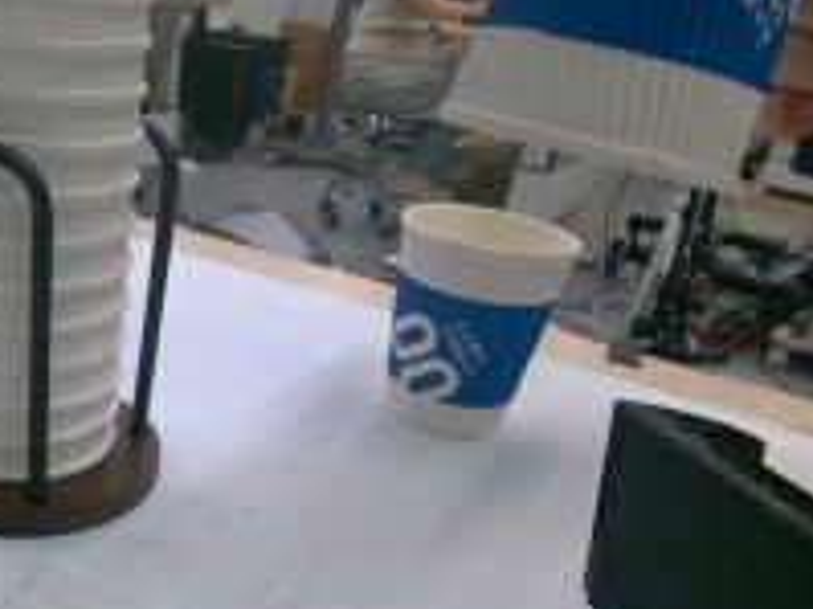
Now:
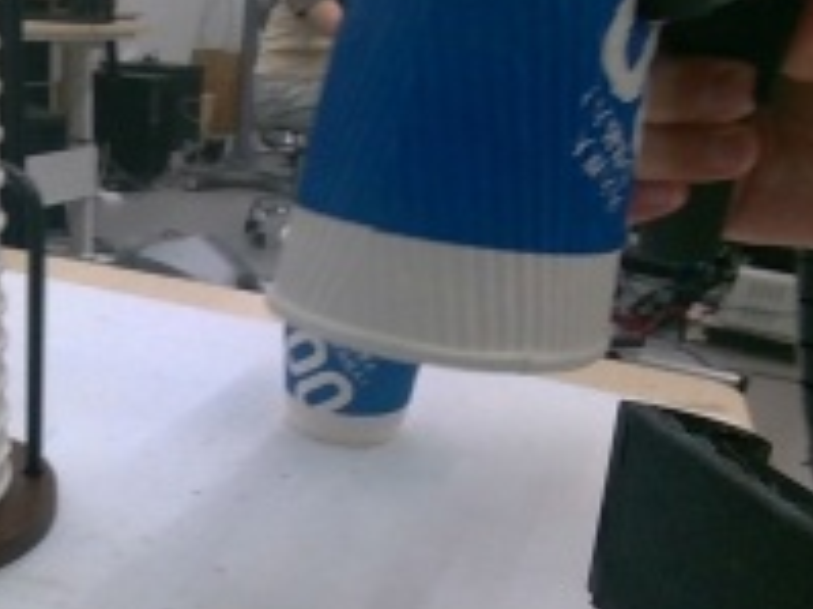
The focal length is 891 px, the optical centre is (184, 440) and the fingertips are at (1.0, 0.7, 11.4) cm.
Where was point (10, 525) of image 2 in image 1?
[113, 483]
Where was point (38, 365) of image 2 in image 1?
[155, 326]
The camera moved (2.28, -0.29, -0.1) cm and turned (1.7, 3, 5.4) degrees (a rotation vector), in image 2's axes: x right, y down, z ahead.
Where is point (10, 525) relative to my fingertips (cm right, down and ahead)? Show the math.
In image 1: (113, 483)
Lens distortion: small
Without the rotation = (113, 483) rotated by (-1.7, -3, -5.4) degrees = (71, 519)
Parallax in x = 71 - 10 = 61 px
Pixels from centre = 71 - 184 = -113 px
Depth = (focal length * move right - pixels from centre * move ahead) / parallax = (891 * 2.28 - (-113) * (-0.1)) / 61 = (2031.48 - 11.3) / 61 = 2020.18 / 61 = 33.1 cm
Right of the camera = (x - centre x) * depth / focal length = (10 - 184) * 33.1 / 891 = -6.5 cm
Down from the camera = (y - centre y) * depth / focal length = (525 - 440) * 33.1 / 891 = 3.2 cm
From the fingertips = (right, down, depth) - fingertips = (-6.5, 3.2, 33.1) - (1.0, 0.7, 11.4) = (-7.5, 2.5, 21.7) cm
Between the fingers? no
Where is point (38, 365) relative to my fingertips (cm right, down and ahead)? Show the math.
In image 1: (155, 326)
Lens distortion: small
Without the rotation = (155, 326) rotated by (-1.7, -3, -5.4) degrees = (99, 358)
Parallax in x = 99 - 38 = 61 px
Pixels from centre = 99 - 184 = -85 px
Depth = (focal length * move right - pixels from centre * move ahead) / parallax = (891 * 2.28 - (-85) * (-0.1)) / 61 = (2031.48 - 8.5) / 61 = 2022.98 / 61 = 33.2 cm
Right of the camera = (x - centre x) * depth / focal length = (38 - 184) * 33.2 / 891 = -5.4 cm
Down from the camera = (y - centre y) * depth / focal length = (365 - 440) * 33.2 / 891 = -2.8 cm
From the fingertips = (right, down, depth) - fingertips = (-5.4, -2.8, 33.2) - (1.0, 0.7, 11.4) = (-6.4, -3.5, 21.8) cm
Between the fingers? no
